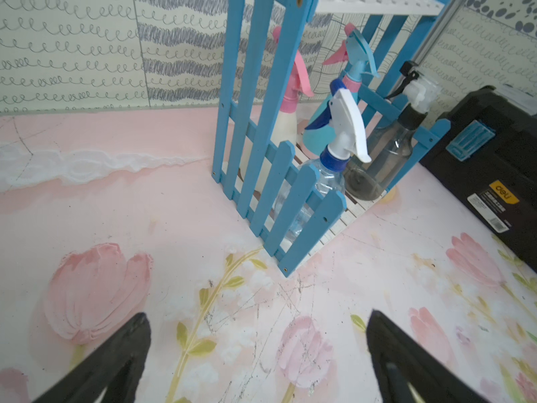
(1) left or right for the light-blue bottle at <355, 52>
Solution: right
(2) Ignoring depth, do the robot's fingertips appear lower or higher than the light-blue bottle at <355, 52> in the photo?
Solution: lower
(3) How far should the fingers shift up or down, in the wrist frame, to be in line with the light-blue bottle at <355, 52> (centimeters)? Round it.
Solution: 12 up
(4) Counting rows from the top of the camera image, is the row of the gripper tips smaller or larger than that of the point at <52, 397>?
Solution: smaller
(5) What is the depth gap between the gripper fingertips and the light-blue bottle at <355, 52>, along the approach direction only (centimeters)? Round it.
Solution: 35
